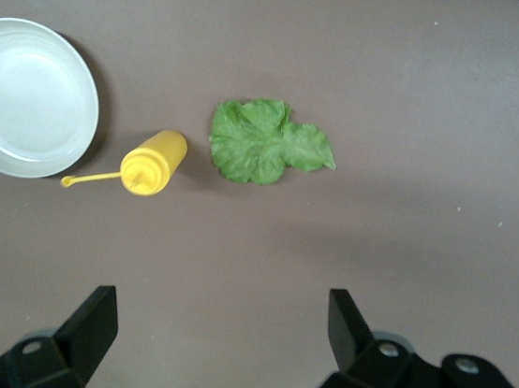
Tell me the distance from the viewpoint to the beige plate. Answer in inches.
18.5
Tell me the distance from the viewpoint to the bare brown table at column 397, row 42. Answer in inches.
17.9
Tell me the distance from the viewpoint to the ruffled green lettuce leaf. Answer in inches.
18.5
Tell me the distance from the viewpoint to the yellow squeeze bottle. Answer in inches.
13.6
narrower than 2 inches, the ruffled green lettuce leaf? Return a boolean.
False
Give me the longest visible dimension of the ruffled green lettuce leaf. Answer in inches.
6.1
